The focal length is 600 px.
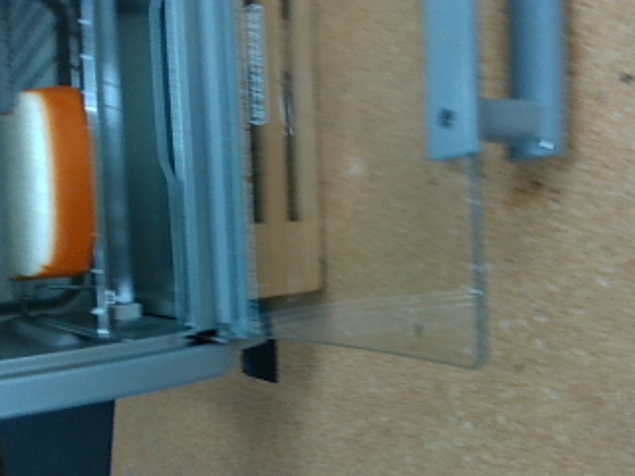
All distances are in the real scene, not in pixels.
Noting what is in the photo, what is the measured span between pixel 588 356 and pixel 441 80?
0.122 metres

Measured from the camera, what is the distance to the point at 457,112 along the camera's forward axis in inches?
8.20

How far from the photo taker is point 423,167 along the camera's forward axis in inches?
12.07

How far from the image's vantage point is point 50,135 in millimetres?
293

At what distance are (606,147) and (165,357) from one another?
0.229 m

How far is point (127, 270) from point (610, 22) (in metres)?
0.331

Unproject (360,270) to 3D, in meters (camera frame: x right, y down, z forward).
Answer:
(0.019, 0.020, 0.349)

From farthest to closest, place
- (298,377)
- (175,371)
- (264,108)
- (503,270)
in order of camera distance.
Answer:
(298,377) → (264,108) → (175,371) → (503,270)

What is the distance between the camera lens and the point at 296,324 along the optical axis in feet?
1.284

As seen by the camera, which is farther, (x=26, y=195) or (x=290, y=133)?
(x=290, y=133)

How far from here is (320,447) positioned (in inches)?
15.50

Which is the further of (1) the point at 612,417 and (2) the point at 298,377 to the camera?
(2) the point at 298,377

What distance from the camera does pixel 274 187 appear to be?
1.178 feet

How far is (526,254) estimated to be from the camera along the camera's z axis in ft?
0.852

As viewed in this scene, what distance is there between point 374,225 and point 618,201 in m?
0.139

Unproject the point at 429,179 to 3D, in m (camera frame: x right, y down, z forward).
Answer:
(0.051, -0.029, 0.304)

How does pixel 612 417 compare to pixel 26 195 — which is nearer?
pixel 612 417

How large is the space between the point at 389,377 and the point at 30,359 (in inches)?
7.16

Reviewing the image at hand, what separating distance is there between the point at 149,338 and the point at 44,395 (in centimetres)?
5.5

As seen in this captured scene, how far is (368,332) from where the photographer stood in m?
0.346

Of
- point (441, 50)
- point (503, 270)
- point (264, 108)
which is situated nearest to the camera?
point (441, 50)

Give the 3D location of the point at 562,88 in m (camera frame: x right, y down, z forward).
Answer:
(0.087, -0.055, 0.227)

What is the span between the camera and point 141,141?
0.404m
